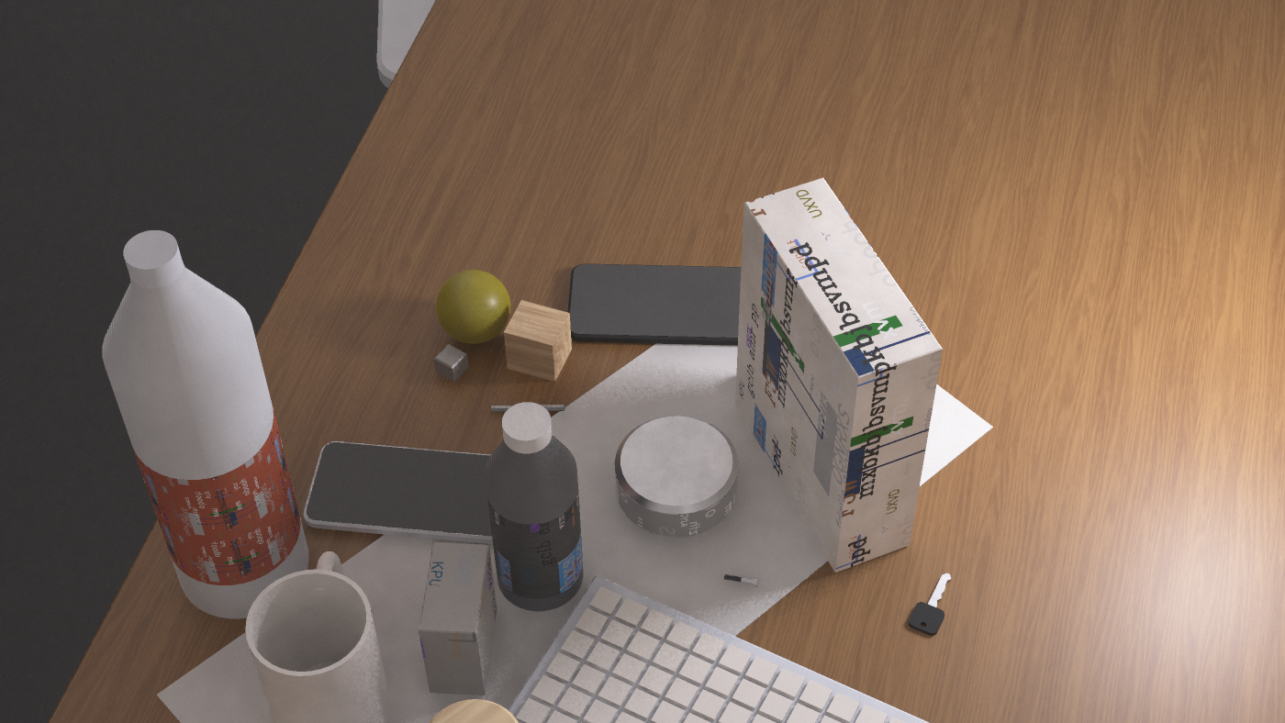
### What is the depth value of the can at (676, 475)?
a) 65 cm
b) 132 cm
b

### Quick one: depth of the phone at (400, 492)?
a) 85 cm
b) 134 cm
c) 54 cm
b

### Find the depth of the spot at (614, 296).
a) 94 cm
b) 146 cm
b

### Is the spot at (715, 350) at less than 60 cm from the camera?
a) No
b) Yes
a

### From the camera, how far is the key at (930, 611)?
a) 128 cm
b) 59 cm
a

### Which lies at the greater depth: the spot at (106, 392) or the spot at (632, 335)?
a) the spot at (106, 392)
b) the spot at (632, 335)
a

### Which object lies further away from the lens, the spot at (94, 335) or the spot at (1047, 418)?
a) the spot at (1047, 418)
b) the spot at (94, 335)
b

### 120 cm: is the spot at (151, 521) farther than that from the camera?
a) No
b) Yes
b

